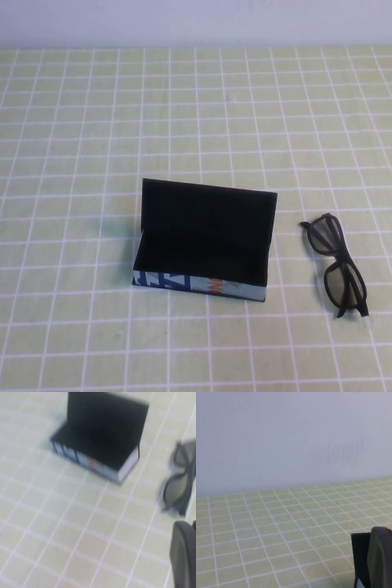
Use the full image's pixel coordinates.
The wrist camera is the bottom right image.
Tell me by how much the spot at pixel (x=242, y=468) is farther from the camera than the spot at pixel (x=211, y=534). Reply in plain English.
About 15.7 cm further away.
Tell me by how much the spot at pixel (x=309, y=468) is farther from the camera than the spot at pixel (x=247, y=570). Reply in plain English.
About 32.9 cm further away.
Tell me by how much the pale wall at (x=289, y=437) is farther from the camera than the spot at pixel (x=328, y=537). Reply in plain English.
About 16.5 cm further away.
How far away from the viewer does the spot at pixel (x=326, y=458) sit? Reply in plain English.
Somewhere near 77.1 cm.
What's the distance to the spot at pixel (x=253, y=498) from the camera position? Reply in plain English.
70.8 cm.
